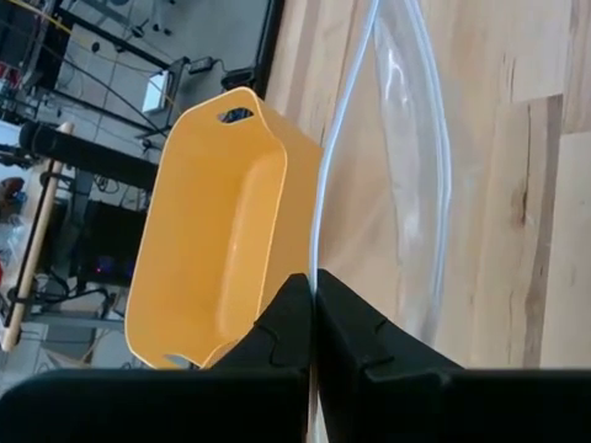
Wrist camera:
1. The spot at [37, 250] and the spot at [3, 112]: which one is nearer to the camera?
The spot at [37, 250]
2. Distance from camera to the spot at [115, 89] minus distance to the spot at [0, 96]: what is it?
Approximately -0.51 meters
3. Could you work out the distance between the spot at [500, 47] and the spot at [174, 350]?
Approximately 0.42 meters
